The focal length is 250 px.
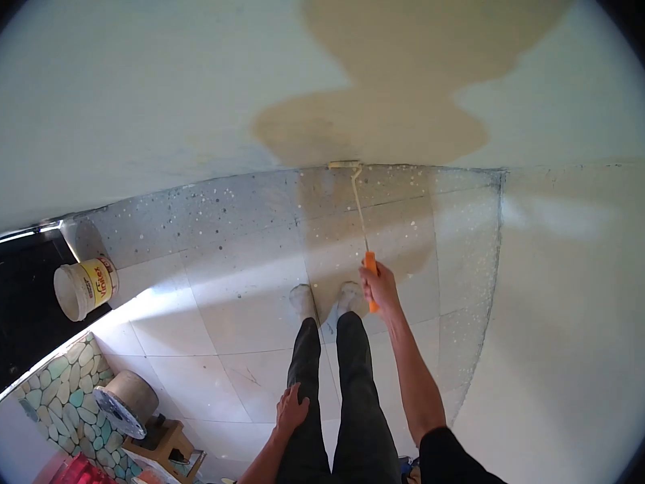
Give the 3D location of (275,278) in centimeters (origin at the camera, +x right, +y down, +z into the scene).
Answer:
(-20.9, 16.4, 109.1)

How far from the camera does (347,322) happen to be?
980 mm

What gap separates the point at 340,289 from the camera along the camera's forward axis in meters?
1.085

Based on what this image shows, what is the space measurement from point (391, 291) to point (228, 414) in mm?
1440

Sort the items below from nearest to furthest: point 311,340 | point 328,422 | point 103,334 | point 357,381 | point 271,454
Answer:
point 271,454 < point 328,422 < point 357,381 < point 311,340 < point 103,334

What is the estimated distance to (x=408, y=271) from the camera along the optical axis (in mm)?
1087

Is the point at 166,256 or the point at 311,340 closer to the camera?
the point at 311,340

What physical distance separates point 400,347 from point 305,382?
0.433 metres

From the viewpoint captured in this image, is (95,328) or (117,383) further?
(95,328)

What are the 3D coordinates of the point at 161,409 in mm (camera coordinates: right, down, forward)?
(-1203, 1260, 1250)

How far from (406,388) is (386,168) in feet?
2.798

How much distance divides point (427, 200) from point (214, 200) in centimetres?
95.9

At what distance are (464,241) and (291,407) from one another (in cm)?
103.4

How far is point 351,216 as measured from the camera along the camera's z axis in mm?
1032

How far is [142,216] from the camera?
3.505 ft

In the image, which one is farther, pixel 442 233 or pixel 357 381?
pixel 442 233

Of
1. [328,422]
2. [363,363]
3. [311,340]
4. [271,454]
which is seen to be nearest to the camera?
[271,454]

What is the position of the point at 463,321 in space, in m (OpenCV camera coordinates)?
(0.781, 0.423, 1.148)

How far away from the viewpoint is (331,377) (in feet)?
2.756

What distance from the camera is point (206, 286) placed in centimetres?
110.1

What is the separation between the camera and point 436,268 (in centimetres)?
109.1

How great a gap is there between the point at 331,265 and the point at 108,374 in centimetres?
187.5

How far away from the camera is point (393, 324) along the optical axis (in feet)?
1.534
